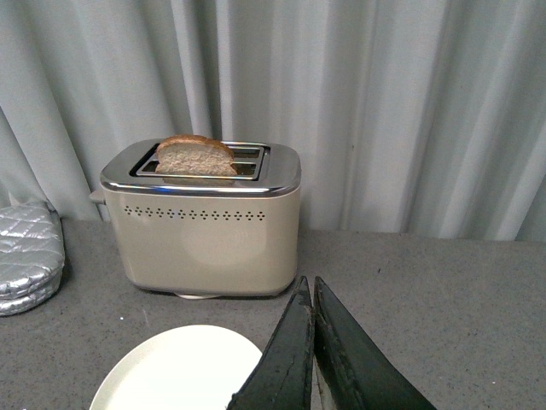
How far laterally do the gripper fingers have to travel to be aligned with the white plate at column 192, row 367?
left by 10.3 cm

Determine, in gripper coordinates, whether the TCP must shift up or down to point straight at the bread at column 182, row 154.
down

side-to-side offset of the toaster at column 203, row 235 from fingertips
left by 9.5 cm

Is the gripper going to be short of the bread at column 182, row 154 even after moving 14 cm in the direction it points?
yes

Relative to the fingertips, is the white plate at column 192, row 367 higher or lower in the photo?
lower

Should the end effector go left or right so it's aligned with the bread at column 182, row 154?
left

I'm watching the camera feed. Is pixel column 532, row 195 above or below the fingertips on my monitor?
above

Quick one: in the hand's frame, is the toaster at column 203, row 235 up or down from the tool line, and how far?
down by 16.8 cm

